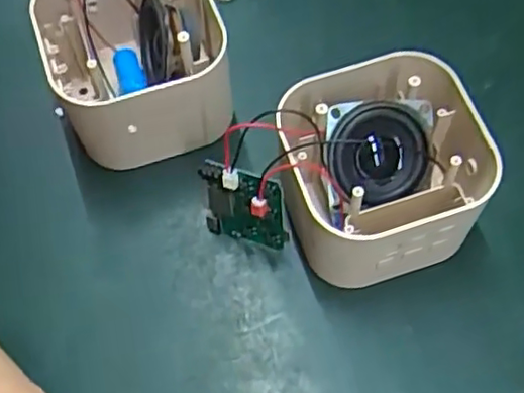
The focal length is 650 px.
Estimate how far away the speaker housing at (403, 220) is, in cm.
31.1
